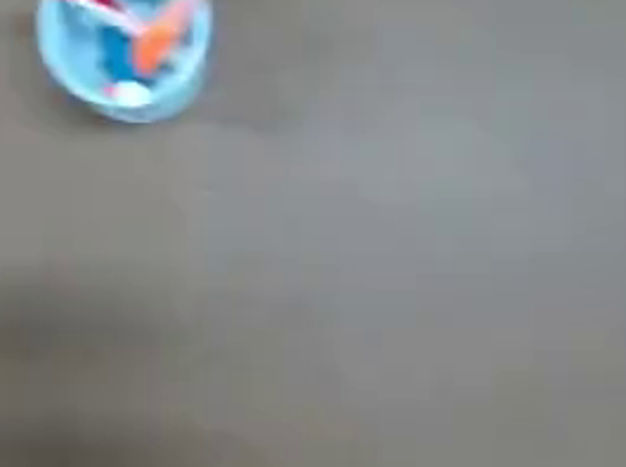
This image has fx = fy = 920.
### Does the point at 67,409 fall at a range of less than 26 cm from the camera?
no

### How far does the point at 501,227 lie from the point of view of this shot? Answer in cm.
about 60.1 cm

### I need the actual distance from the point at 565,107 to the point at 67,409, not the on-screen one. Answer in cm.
about 36.9 cm

